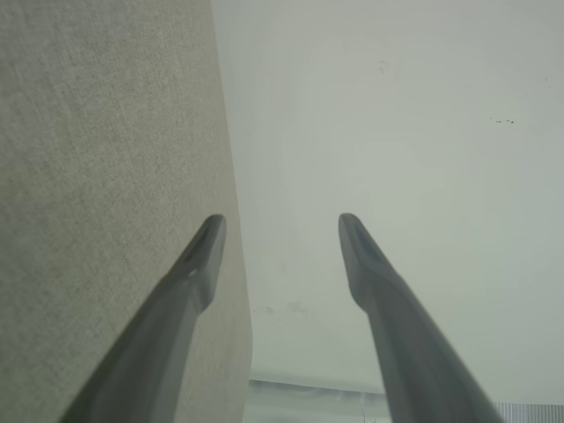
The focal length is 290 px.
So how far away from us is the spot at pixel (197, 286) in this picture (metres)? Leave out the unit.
0.078

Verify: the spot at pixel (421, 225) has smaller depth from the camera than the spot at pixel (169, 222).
No.

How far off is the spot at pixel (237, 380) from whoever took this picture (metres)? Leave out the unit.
0.472

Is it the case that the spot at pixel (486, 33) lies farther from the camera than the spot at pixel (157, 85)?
Yes.

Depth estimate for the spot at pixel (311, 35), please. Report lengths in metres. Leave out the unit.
0.487

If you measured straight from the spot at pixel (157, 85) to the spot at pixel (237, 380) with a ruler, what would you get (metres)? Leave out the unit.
0.452

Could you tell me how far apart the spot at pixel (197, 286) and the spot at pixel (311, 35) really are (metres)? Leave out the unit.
0.529

